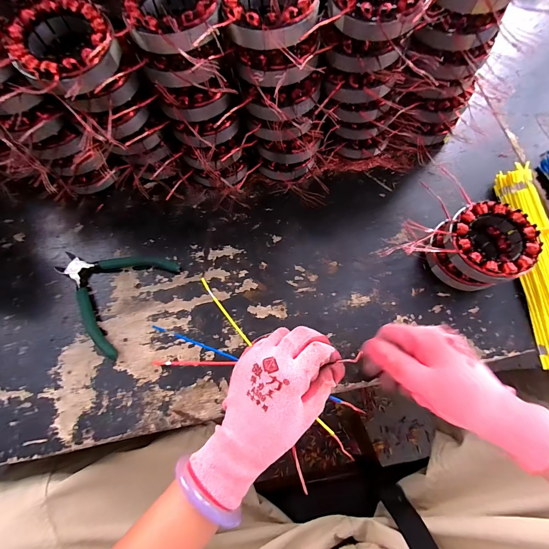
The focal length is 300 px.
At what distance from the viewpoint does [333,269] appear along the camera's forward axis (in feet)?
1.22

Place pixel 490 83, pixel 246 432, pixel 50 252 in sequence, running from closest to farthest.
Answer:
1. pixel 246 432
2. pixel 50 252
3. pixel 490 83

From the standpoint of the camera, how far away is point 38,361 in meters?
0.34

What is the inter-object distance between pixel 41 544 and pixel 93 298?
23.8 centimetres

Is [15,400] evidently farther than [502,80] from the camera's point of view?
No

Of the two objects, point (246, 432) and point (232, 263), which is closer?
point (246, 432)

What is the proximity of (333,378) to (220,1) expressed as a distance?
0.36 meters

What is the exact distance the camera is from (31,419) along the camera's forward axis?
32.4cm

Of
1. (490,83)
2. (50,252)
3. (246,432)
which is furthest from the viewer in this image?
(490,83)

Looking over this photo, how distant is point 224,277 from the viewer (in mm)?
373

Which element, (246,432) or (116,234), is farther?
(116,234)

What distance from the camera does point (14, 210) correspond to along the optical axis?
16.18 inches

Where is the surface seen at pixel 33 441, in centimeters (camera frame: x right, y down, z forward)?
(-25.4, 17.6, 31.7)

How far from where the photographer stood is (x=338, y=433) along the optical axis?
0.81 meters

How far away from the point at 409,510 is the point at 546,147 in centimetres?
51.7

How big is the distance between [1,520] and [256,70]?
1.608ft

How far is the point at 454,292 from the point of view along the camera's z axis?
1.155ft

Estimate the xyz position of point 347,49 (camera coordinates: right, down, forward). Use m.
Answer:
(0.070, -0.215, 0.279)

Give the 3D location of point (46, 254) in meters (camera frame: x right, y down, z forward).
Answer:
(-0.298, -0.026, 0.389)

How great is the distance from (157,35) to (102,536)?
0.48 metres

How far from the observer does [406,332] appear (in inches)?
10.58

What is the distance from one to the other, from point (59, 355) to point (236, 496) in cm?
26.0

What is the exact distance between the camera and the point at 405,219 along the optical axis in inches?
15.31
